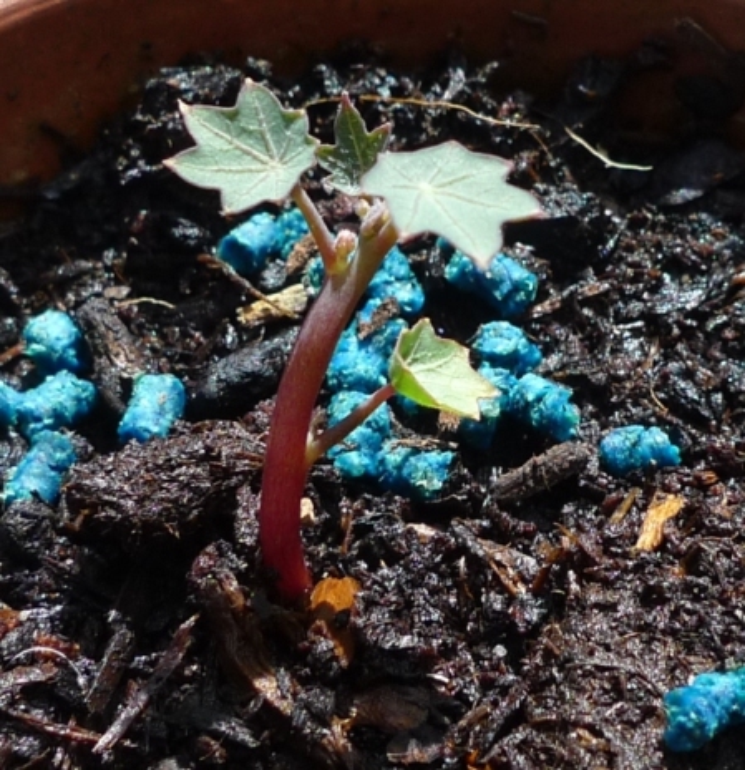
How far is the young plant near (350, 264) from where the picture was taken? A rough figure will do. 15 cm
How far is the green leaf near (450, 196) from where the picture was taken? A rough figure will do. 15 cm
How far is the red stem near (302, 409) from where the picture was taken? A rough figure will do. 16 cm
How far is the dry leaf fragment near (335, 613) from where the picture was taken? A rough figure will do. 17 cm
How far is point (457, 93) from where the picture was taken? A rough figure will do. 22 cm
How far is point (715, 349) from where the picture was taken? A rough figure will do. 20 cm
